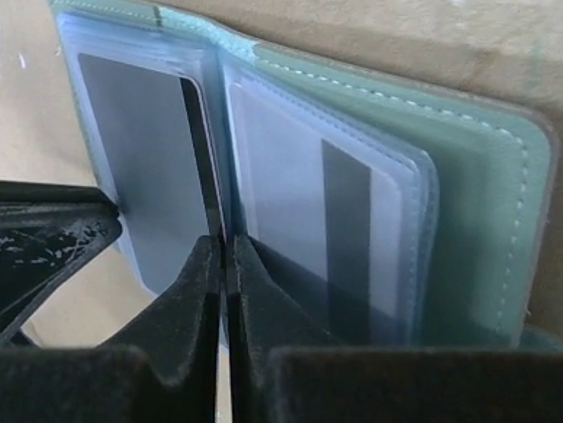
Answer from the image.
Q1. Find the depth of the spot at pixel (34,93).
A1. About 23.2 cm.

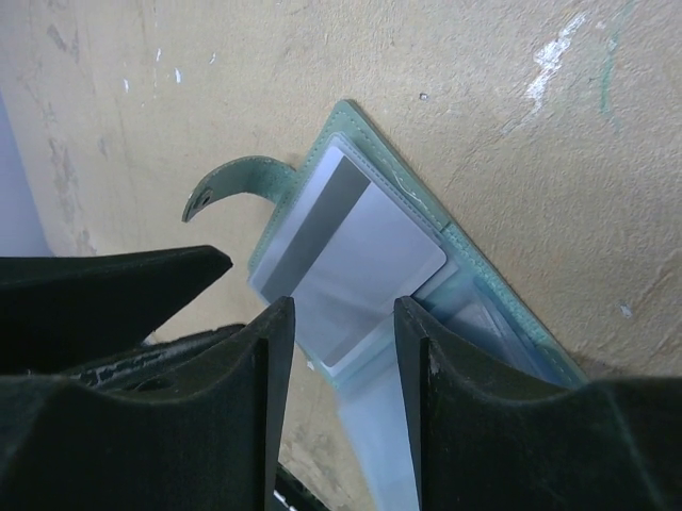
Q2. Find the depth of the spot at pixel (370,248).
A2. About 14.7 cm.

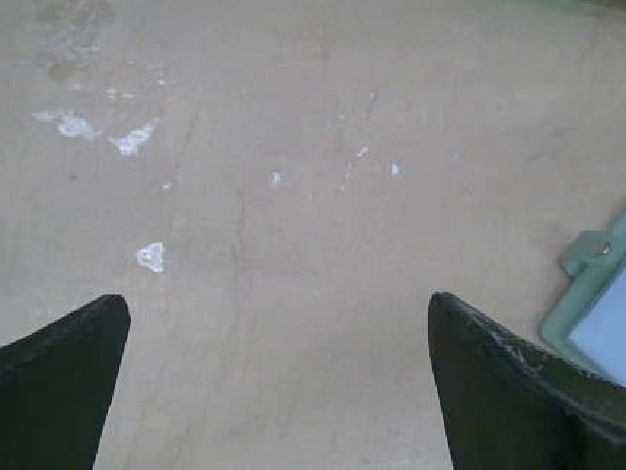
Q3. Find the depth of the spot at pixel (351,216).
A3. About 33.6 cm.

